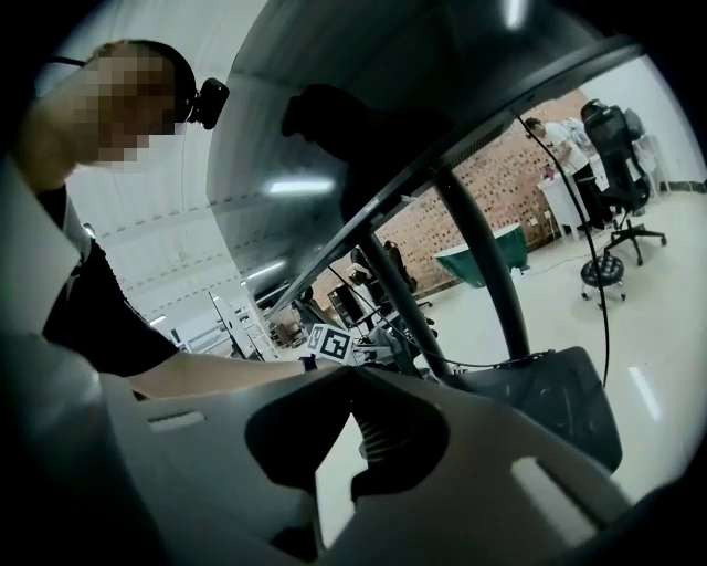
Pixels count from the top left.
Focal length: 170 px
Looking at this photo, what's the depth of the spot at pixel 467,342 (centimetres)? That's 131.7 centimetres.
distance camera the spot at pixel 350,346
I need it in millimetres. Maybe 331 millimetres.
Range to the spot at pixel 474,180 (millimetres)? 1986 millimetres or so.
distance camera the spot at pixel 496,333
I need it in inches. The spot at pixel 496,333 sits about 45.5 inches away.
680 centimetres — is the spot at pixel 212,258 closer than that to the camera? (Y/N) Y
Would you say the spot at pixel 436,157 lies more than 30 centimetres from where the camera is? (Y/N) N
